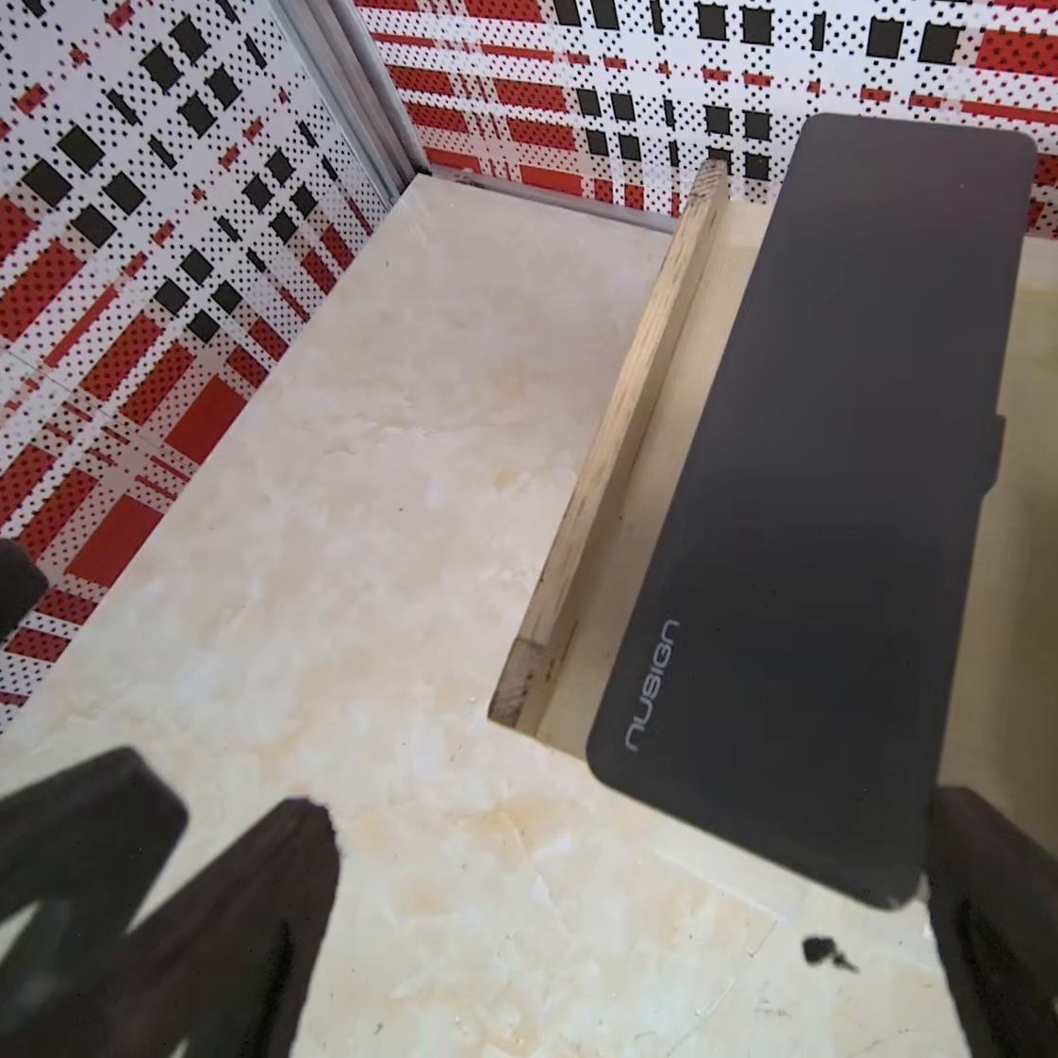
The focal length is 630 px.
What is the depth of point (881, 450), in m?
0.155
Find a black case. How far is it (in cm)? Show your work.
Pixel: (778, 690)
Endpoints: (683, 470), (976, 524)
Size in pixels = sqrt((976 - 683)^2 + (524 - 470)^2) = 298 px
Real size ≈ 6.8 cm
Distance from the camera = focal length * real size / size in pixels = 630 * 6.8 / 298 = 14.4 cm
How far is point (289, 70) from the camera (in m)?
0.533
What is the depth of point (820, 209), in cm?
19.3
